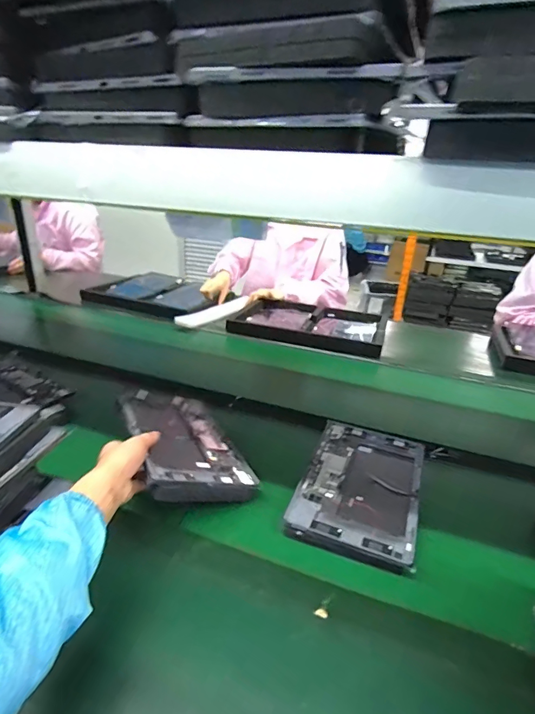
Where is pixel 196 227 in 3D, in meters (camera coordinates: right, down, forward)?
(-0.204, -0.371, 1.173)

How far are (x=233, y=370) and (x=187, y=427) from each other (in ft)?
1.777

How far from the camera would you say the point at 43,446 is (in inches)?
18.92

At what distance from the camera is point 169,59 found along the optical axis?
1.078 feet

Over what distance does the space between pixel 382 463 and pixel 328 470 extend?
91 millimetres

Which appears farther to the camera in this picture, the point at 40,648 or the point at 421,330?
the point at 421,330

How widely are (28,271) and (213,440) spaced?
1437 mm

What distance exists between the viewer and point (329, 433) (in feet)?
2.315

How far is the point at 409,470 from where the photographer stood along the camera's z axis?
0.637 m

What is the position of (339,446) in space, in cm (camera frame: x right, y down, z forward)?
(11.9, 14.8, 67.9)

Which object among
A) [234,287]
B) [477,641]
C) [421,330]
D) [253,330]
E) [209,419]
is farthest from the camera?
[421,330]

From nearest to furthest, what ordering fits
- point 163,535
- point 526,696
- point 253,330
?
point 526,696 < point 163,535 < point 253,330

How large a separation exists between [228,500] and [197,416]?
0.671 feet

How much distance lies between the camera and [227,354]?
3.885ft

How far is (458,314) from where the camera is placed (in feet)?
8.773

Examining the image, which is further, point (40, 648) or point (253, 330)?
point (253, 330)

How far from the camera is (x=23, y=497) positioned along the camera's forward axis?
0.472 m

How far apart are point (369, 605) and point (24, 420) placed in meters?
0.439

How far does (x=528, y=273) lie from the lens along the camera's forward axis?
134.6 centimetres

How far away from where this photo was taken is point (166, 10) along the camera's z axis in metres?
0.305

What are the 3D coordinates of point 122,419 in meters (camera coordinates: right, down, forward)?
(-0.222, 0.096, 0.627)

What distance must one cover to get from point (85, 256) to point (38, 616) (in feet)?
7.411

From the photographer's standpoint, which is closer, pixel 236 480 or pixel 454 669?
pixel 454 669
